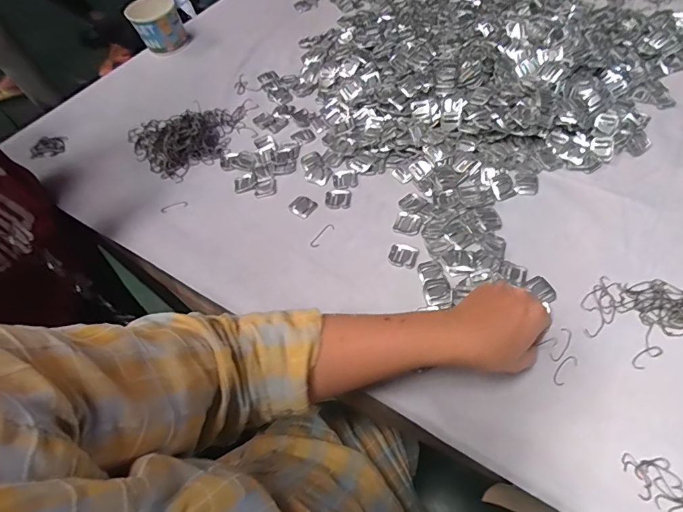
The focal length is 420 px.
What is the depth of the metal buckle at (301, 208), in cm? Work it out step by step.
Edge pixels: (310, 198), (295, 214)
Actual size ~ 3.1 cm
Apparent size = sqrt((310 - 295)**2 + (214 - 198)**2) = 22 px
Depth = focal length * actual size / apparent size = 420 * 3.1 / 22 = 59.2 cm
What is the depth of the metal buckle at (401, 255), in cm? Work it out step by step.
Edge pixels: (388, 252), (416, 261)
Actual size ~ 3.7 cm
Apparent size = sqrt((416 - 388)**2 + (261 - 252)**2) = 29 px
Depth = focal length * actual size / apparent size = 420 * 3.7 / 29 = 53.6 cm
